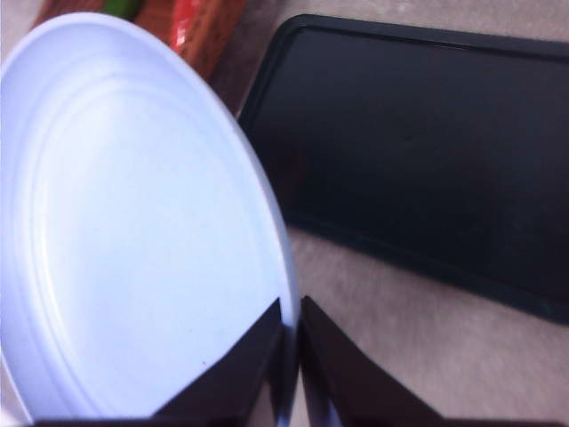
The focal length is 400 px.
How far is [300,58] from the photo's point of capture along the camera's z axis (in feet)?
1.068

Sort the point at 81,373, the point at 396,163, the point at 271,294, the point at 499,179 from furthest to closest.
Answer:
the point at 396,163
the point at 499,179
the point at 81,373
the point at 271,294

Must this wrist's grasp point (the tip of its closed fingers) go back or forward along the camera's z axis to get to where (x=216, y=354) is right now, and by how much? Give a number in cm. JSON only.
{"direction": "forward", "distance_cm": 2.3}

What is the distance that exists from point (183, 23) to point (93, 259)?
19.5 cm

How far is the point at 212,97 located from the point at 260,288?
0.203ft

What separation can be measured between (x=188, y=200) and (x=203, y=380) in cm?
8.5

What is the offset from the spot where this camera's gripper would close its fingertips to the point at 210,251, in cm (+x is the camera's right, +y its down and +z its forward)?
(-3.1, -1.5, 2.4)

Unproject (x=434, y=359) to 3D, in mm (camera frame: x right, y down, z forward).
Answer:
(84, 87, 237)

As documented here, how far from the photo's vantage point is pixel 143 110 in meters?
0.154

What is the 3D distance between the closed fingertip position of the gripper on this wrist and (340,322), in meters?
0.149

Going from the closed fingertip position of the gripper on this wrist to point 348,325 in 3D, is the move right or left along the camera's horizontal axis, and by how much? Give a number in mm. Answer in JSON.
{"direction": "right", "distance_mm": 36}

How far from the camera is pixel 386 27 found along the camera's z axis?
0.987 feet

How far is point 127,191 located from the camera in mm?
169

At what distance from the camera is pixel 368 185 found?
276 mm

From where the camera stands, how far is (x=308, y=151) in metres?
0.300

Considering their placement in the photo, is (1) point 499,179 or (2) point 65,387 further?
(1) point 499,179

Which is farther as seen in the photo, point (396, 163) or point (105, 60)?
point (396, 163)

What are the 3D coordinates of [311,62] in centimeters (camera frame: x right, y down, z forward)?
(1.6, -11.9, 32.0)

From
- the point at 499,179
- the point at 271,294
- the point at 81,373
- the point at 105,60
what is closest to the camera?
the point at 271,294

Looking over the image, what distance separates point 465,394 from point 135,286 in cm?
18.7

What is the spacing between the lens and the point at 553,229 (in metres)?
0.227

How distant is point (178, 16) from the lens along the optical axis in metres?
0.300

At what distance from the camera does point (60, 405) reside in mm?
193

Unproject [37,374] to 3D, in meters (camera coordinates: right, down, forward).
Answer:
(-0.127, 0.082, 0.201)

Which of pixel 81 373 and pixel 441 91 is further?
pixel 441 91

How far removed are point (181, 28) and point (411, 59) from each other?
0.168 metres
